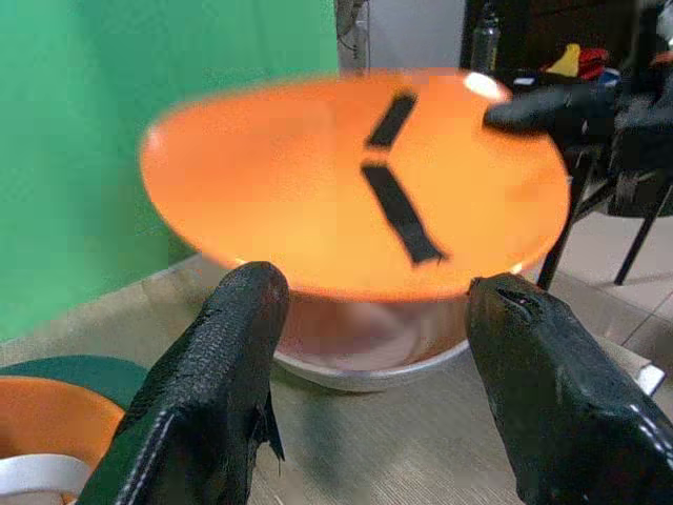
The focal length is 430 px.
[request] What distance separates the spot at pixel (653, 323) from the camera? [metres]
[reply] It's roughly 1.129 m from the lens.
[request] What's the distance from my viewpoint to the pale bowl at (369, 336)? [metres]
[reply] I'd estimate 0.295 m.
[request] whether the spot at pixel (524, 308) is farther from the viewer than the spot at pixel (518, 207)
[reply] No
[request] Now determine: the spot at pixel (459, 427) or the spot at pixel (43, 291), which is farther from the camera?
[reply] My answer is the spot at pixel (43, 291).
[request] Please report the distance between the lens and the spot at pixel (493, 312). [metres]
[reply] Close to 0.087 m.
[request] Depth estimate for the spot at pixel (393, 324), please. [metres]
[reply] I'd say 0.301 m.
